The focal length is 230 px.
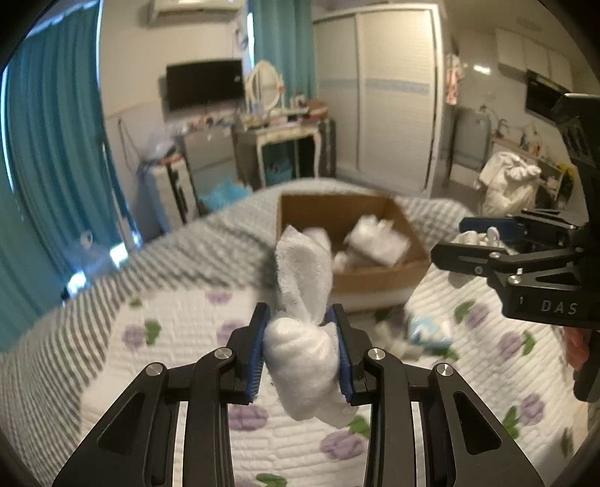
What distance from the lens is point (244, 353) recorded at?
0.252ft

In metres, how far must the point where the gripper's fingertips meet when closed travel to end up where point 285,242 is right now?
0.05

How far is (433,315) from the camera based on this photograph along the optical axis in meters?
0.33

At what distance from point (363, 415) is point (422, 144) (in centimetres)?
221.3

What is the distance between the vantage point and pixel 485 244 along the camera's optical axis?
138 millimetres

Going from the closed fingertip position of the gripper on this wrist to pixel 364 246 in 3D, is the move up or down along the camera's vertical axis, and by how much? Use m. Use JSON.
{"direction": "up", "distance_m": 0.042}

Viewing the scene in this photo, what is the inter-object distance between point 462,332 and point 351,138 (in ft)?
8.03

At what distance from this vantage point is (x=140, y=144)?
1372 millimetres

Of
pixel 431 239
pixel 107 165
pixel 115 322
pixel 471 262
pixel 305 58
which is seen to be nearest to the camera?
pixel 471 262

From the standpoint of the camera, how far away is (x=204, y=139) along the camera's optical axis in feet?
4.75

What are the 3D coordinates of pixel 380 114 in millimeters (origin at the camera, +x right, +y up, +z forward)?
(809, 1361, 1888)

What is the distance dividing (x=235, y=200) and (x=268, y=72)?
1452 millimetres

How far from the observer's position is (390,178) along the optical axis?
7.191 ft

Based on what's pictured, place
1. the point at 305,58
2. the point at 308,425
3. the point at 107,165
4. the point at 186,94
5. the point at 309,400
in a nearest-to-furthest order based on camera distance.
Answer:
the point at 309,400, the point at 308,425, the point at 107,165, the point at 186,94, the point at 305,58

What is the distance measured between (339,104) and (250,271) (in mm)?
2469

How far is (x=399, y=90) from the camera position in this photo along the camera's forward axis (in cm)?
159.9

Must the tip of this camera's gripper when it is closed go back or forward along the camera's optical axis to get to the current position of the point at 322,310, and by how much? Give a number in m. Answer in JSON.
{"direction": "back", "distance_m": 0.031}

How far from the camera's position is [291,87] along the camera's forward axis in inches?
79.41

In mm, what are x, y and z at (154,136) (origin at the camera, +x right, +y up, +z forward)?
(-1090, 879, 1345)

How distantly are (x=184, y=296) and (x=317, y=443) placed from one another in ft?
0.94

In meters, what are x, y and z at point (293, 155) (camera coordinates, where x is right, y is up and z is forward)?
(-0.051, 1.066, 2.398)

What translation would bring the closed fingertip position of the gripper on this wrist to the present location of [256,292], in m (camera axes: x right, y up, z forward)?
(-0.066, -0.030, 0.236)

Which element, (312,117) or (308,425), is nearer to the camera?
(308,425)

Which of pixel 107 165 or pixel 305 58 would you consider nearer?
pixel 107 165

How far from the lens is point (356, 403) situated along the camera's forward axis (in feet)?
0.21

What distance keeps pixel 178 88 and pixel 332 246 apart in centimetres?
184.6

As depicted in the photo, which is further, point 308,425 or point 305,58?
point 305,58
